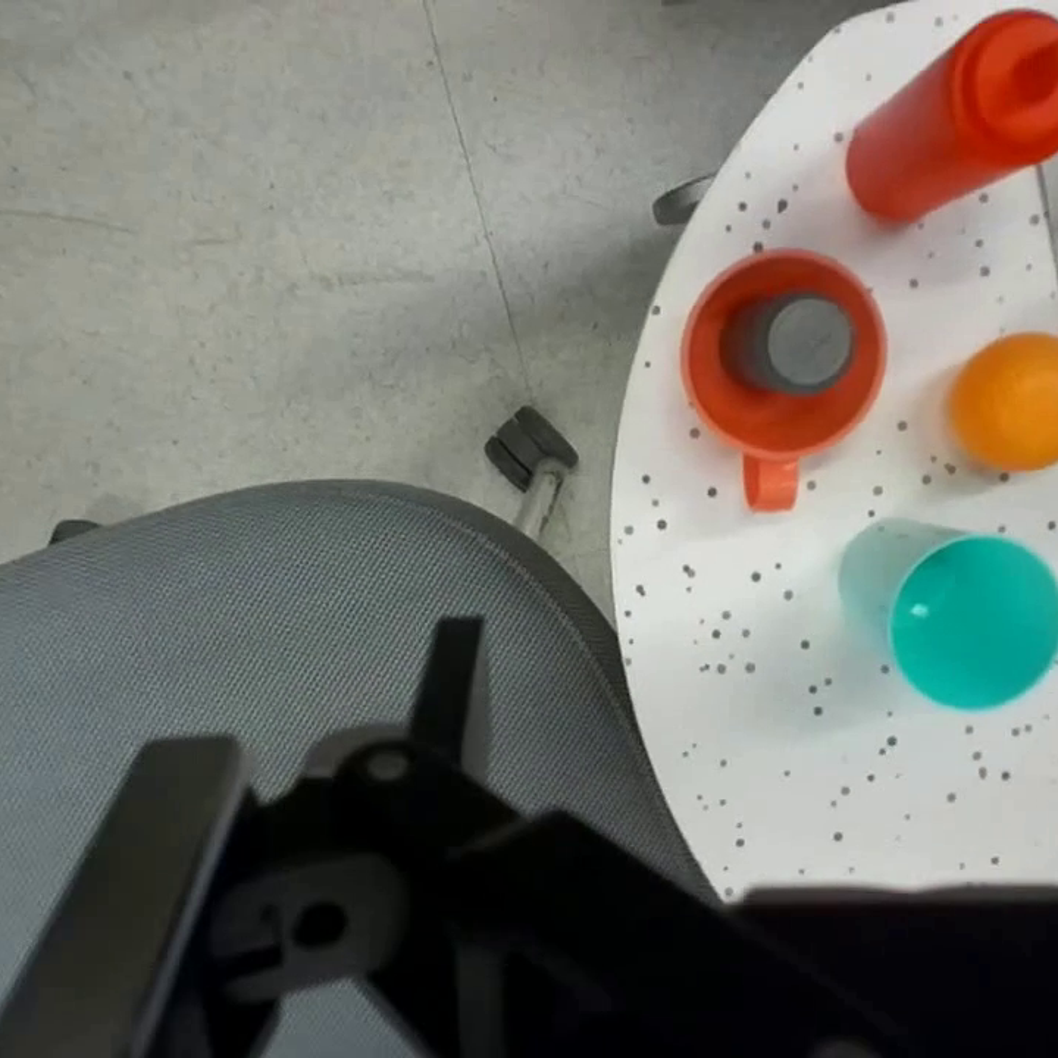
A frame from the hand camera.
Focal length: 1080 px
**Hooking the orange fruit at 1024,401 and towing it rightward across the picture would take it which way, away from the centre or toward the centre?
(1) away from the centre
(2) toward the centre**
1

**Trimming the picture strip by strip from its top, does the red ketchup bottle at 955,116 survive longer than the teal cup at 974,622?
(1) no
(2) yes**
1

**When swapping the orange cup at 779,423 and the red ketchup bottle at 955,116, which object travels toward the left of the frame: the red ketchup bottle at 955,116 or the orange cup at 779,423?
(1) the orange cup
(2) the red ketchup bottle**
2

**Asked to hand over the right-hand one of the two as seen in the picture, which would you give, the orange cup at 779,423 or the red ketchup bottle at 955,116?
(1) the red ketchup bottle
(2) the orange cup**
1

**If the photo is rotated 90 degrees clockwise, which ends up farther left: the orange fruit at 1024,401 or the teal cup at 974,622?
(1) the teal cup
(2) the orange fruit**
1

